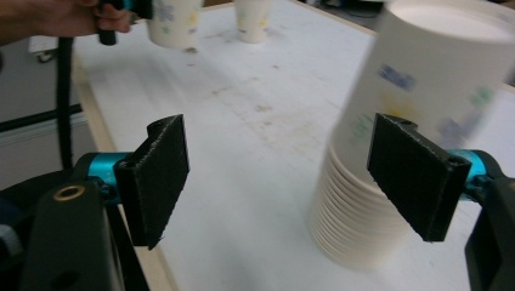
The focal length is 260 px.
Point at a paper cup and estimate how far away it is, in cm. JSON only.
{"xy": [173, 26], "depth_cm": 30.3}
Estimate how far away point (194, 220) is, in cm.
22.8
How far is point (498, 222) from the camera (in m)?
0.061
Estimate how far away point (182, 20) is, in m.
0.303
